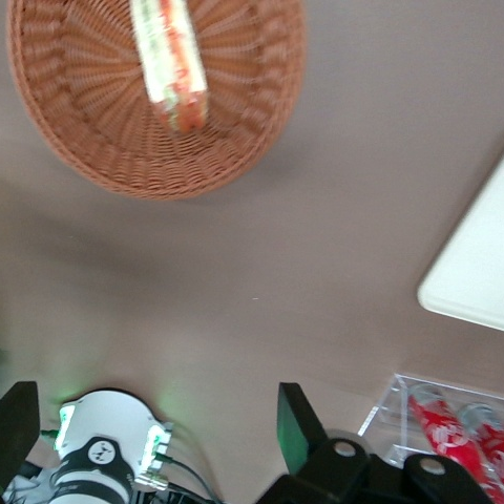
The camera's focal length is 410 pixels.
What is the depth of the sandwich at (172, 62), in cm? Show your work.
Real size ≈ 5.2 cm
Opposite edges: (143, 69), (200, 56)
Apparent size = √((200 − 143)² + (69 − 56)²) = 58 px
Depth = focal length × real size / apparent size = 410 × 5.2 / 58 = 36.8 cm
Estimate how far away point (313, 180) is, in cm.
49.9
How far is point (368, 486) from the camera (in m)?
0.098
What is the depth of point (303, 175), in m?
0.497
